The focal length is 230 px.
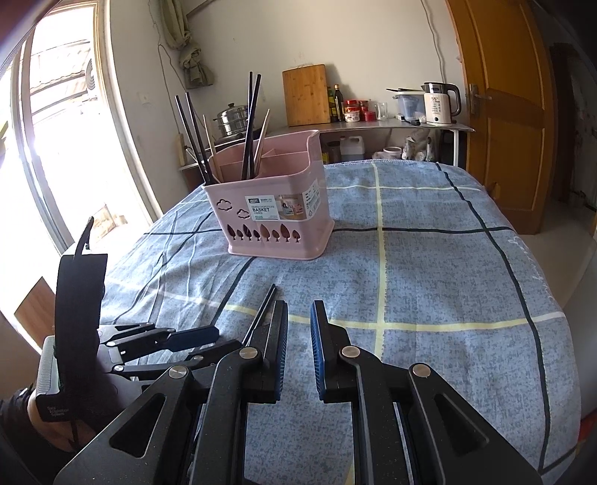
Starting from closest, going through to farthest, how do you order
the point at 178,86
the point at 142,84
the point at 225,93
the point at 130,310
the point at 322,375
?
the point at 322,375
the point at 130,310
the point at 142,84
the point at 178,86
the point at 225,93

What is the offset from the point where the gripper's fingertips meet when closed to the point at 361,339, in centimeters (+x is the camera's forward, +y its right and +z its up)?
(4.8, 5.3, -3.8)

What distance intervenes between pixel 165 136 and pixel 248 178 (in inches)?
56.08

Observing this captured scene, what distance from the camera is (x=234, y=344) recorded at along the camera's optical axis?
0.179 m

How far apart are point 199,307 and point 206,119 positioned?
1.824 meters

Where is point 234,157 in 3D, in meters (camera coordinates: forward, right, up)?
(0.320, -0.094, 0.141)

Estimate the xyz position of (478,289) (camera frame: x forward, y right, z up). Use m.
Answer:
(0.175, 0.183, -0.039)

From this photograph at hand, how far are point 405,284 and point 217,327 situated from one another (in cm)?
19.6

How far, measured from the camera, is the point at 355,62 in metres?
1.095

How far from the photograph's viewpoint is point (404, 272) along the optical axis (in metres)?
0.221

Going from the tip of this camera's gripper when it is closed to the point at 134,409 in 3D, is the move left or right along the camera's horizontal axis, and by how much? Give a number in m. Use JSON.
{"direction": "left", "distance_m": 0.050}

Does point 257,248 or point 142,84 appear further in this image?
point 142,84

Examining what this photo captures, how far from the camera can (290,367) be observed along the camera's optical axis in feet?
0.561

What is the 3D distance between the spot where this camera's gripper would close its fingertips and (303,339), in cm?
7.5

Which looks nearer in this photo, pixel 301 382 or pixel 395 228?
pixel 301 382

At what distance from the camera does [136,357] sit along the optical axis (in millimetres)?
144

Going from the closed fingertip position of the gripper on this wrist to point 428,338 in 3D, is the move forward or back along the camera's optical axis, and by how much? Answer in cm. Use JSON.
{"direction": "forward", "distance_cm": 2.9}

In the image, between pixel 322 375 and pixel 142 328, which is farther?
pixel 142 328

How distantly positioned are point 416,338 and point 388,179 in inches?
14.11

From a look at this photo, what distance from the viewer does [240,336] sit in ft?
0.679

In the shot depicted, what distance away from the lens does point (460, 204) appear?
30.0 cm

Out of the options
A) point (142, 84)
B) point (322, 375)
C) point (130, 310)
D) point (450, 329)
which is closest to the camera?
point (322, 375)

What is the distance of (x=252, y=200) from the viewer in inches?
10.17

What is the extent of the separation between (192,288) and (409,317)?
0.838 ft

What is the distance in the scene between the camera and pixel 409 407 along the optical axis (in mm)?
55

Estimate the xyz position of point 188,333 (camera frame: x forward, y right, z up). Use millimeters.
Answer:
(183, -99, -76)

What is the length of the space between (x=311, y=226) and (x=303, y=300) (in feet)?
0.285
